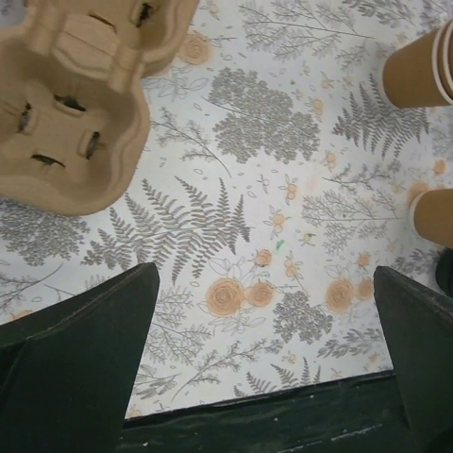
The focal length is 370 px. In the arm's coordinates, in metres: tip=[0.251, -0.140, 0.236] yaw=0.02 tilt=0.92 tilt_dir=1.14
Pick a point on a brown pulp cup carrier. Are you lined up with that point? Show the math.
Brown pulp cup carrier: pixel (62, 115)
Going straight down, the gripper lands at: (148, 233)
Gap right in the image ≈ -0.067 m
Gap up in the image ≈ 0.090 m
Image right, in the arm's axes = (cos(yaw), sin(yaw)) = (cos(0.02), sin(0.02)) = (1.000, 0.020)
Image up, in the arm's axes = (-sin(yaw), cos(yaw)) = (-0.020, 1.000)
Move = gap right · image right + gap up · image up = -0.067 · (1.000, 0.020) + 0.090 · (-0.020, 1.000) = (-0.069, 0.089) m
New position = tip + move = (0.251, -0.140) + (-0.069, 0.089) = (0.182, -0.051) m
Length of the move = √((-0.069)² + 0.089²) = 0.113 m
Lined up (within 0.02 m)? 0.113 ≥ 0.02, so no
